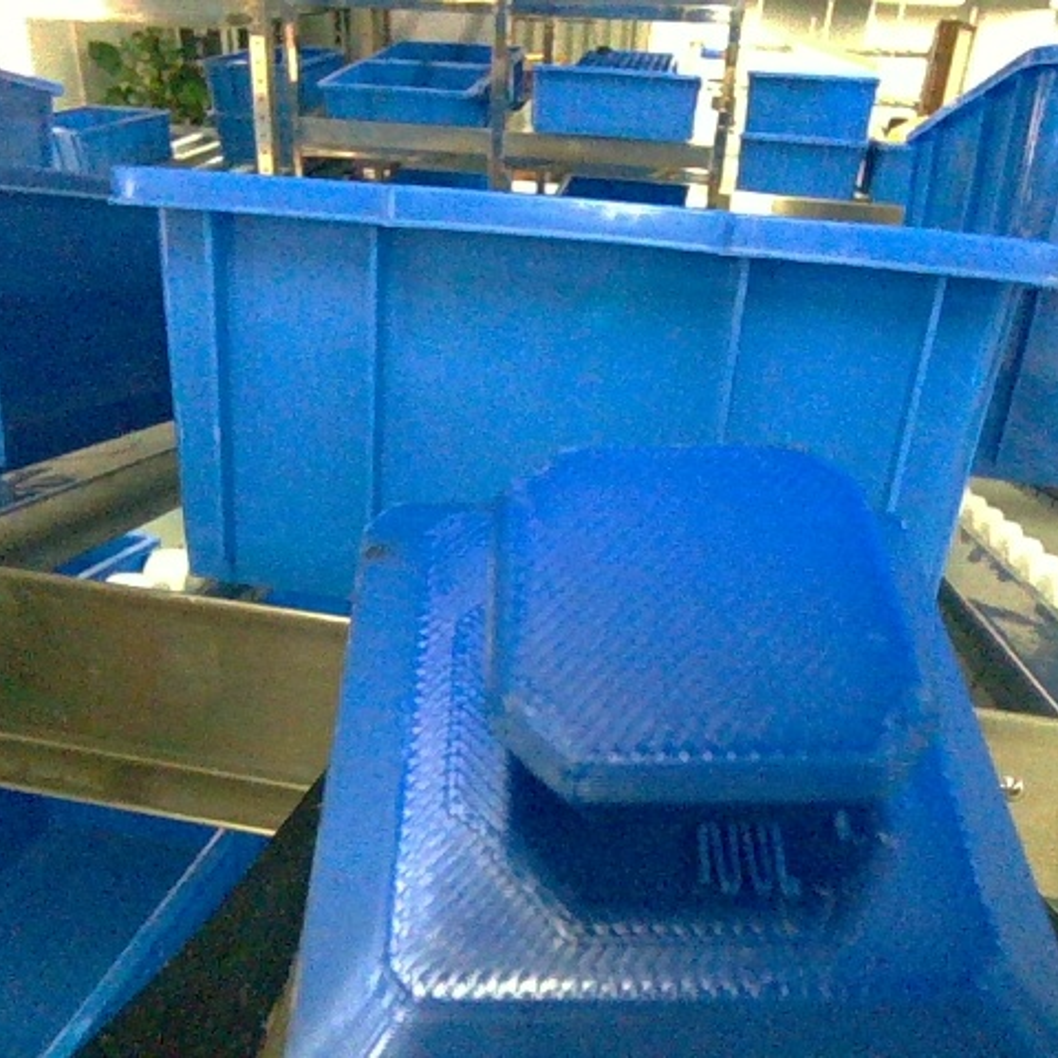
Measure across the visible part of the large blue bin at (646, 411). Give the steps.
True size ~ 30.8 cm
Endpoints: (174, 378), (974, 434)
Size in pixels = sqrt((974 - 174)**2 + (434 - 378)**2) = 802 px
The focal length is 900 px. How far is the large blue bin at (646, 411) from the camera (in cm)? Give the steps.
Distance from the camera = focal length * true size / size in pixels = 900 * 30.8 / 802 = 34.6 cm
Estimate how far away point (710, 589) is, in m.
0.068
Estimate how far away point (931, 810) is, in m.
0.068
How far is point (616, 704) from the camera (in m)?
0.064
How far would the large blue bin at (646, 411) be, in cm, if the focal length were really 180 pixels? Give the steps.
Distance from the camera = focal length * true size / size in pixels = 180 * 30.8 / 802 = 6.9 cm
